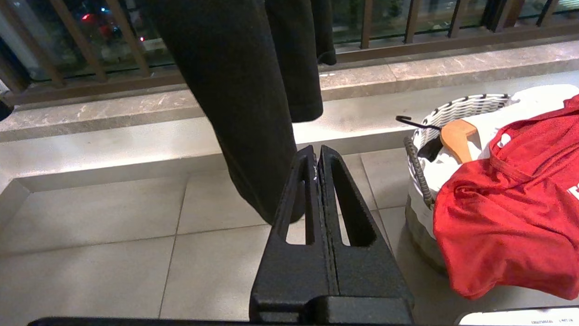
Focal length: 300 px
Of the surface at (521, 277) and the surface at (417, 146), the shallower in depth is the surface at (521, 277).
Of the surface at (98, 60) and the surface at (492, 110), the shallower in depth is the surface at (492, 110).
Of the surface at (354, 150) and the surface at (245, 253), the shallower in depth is the surface at (245, 253).
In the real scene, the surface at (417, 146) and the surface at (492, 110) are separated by 207 mm, point to point.
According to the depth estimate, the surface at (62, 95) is 864 mm from the camera.
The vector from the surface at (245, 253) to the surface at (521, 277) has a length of 585 mm.
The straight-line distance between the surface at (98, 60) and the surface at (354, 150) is 817 mm.
